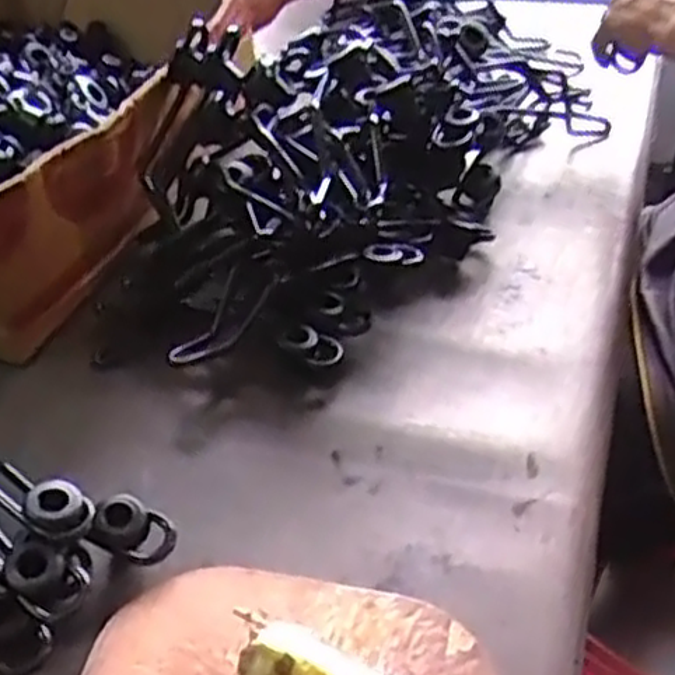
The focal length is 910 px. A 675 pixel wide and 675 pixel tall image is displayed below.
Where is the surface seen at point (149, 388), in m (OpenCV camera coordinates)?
(-0.132, 0.037, 0.635)

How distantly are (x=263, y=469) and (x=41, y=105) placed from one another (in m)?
0.33

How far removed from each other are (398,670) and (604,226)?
459 millimetres

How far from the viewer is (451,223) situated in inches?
29.17

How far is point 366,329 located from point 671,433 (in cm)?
30.2

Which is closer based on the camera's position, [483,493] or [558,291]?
[483,493]

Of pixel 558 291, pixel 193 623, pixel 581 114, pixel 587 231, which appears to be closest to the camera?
pixel 193 623

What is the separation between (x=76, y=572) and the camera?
0.47 m

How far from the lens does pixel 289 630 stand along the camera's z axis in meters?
0.38

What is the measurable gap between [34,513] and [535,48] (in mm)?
788

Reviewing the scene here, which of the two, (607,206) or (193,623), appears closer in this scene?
(193,623)

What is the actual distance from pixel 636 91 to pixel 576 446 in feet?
1.41

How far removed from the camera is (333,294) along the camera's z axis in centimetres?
67.0

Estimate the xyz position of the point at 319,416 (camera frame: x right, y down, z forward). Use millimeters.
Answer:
(-12, 54, 607)

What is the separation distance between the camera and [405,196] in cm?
79.6

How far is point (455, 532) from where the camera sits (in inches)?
20.91

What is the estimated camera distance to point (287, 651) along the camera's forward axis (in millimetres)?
376

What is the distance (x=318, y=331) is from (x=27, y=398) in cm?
20.7

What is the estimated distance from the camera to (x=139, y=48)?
0.96 metres

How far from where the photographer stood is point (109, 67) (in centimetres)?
87.3

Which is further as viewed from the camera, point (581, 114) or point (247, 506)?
point (581, 114)

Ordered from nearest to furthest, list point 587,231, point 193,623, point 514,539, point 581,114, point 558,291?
point 193,623
point 514,539
point 558,291
point 587,231
point 581,114

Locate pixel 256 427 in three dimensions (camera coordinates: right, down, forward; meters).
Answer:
(-0.054, 0.062, 0.607)
